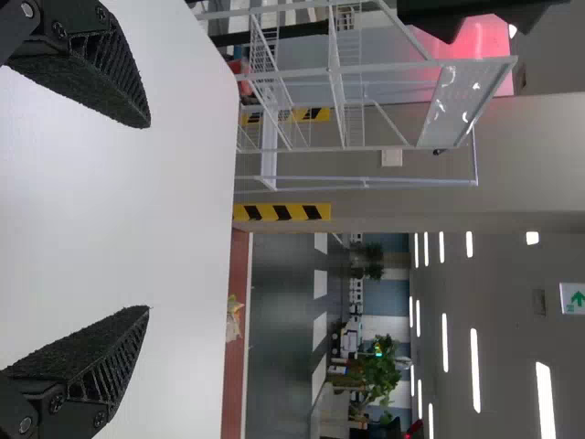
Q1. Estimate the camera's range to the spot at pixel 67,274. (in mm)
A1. 288 mm.

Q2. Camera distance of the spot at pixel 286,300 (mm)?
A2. 4504 mm.

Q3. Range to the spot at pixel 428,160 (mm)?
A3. 2079 mm.

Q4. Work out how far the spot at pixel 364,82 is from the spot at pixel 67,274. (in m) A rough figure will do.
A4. 1.91 m.

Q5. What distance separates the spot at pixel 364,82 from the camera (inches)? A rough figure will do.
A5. 76 in.

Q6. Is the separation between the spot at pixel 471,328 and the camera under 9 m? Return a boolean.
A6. True

